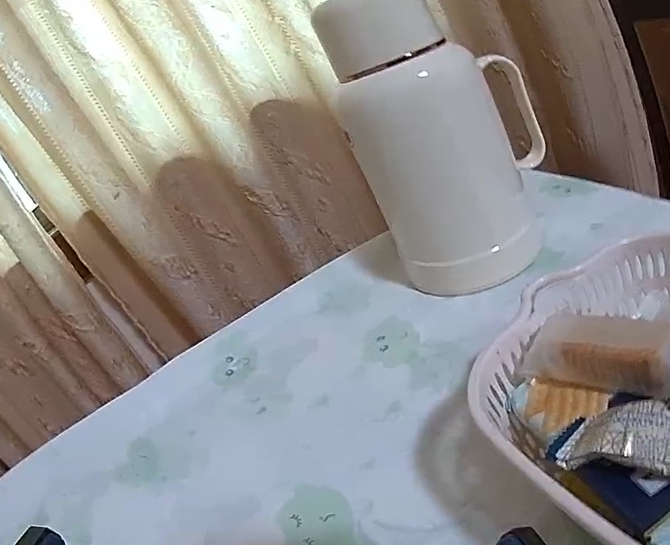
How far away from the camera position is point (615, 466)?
141 millimetres

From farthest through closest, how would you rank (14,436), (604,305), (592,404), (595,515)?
1. (14,436)
2. (604,305)
3. (592,404)
4. (595,515)

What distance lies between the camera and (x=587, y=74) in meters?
1.017

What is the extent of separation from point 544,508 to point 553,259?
0.229 m

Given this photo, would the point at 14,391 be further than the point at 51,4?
Yes

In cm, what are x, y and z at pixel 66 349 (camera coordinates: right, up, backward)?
(-46.8, -11.9, -80.2)

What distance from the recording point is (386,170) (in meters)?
0.376

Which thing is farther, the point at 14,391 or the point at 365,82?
the point at 14,391

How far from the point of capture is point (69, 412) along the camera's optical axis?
87.6 centimetres

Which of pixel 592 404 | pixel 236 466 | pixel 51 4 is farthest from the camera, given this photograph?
pixel 51 4

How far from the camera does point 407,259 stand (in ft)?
1.382

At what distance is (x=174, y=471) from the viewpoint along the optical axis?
13.95 inches

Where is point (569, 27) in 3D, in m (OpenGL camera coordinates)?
(0.530, 0.574, -0.977)

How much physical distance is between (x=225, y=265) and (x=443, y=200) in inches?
25.78

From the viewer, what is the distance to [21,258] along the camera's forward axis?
731 millimetres

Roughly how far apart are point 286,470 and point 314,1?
33.87 inches

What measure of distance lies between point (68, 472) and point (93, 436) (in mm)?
43

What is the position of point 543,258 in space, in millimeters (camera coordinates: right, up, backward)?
(170, 18, -396)

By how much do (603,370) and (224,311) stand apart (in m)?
0.773

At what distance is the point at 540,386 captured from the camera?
20.7 centimetres

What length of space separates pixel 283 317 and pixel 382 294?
98mm

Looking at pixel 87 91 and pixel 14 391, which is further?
pixel 14 391

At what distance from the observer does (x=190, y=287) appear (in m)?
0.822
